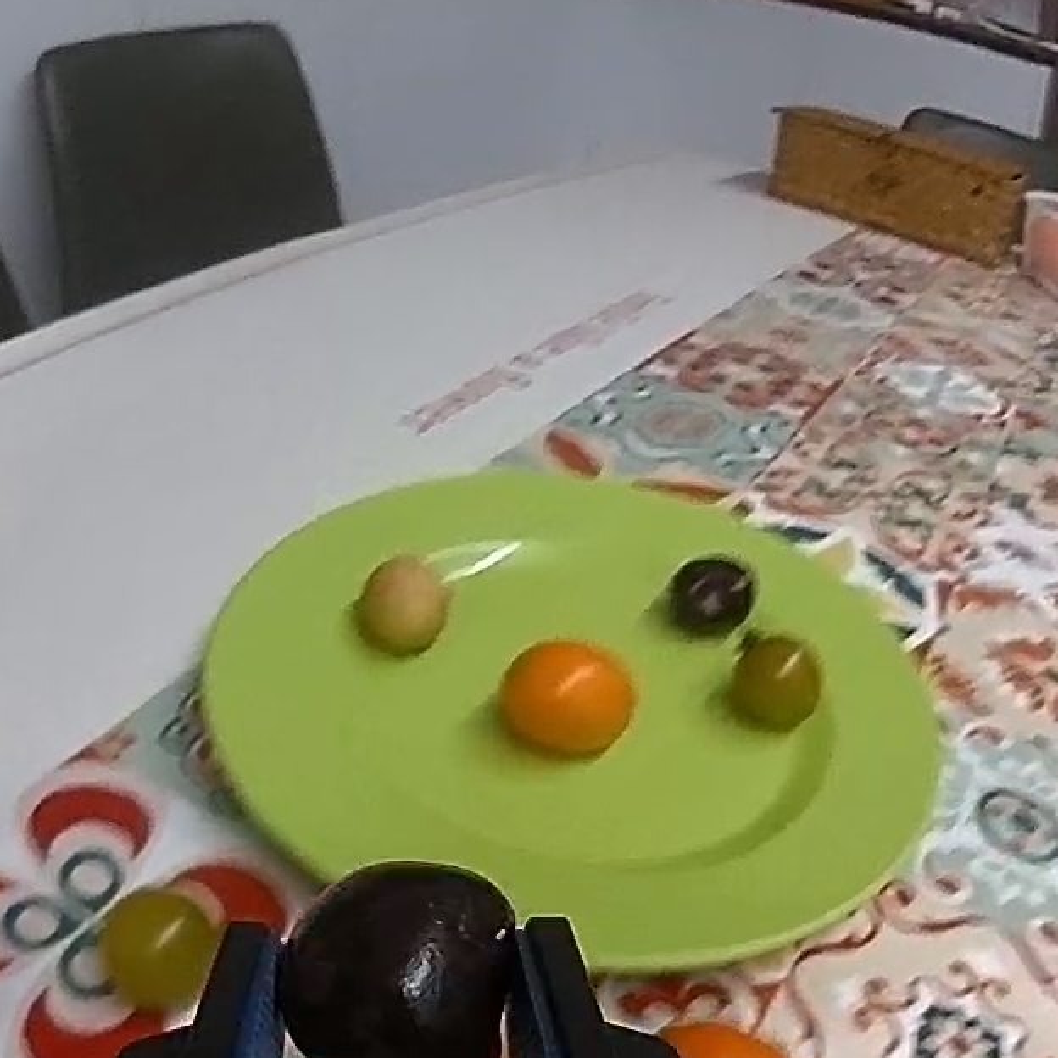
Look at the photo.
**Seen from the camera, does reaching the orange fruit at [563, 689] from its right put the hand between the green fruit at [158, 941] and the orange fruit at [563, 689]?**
no

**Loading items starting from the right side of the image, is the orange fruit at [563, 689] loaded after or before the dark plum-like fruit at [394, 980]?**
before

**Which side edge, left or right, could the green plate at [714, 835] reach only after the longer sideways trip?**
left

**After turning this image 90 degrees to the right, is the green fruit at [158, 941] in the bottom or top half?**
top

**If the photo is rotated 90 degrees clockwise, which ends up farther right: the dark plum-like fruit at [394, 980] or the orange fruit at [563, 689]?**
the orange fruit

